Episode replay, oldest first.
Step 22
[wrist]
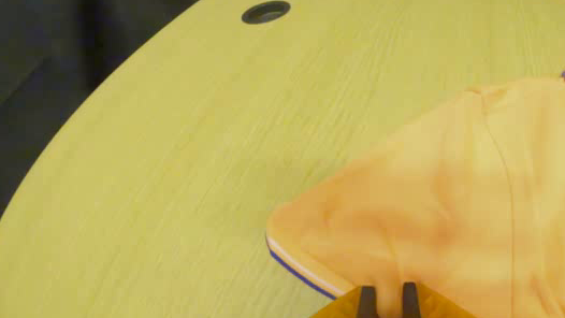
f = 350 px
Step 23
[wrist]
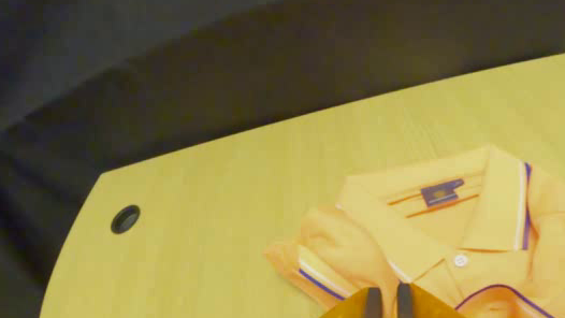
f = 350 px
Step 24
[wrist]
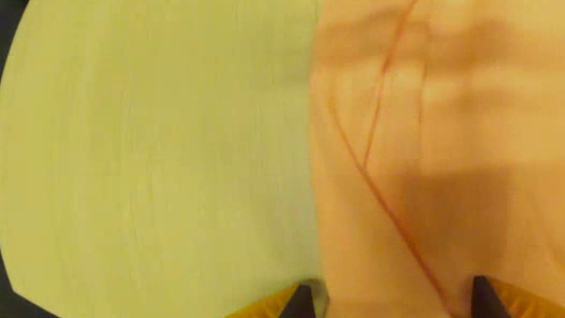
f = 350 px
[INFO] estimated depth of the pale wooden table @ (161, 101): 217 mm
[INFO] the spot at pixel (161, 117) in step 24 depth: 216 mm
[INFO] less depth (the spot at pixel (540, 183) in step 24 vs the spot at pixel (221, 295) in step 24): the spot at pixel (540, 183) in step 24
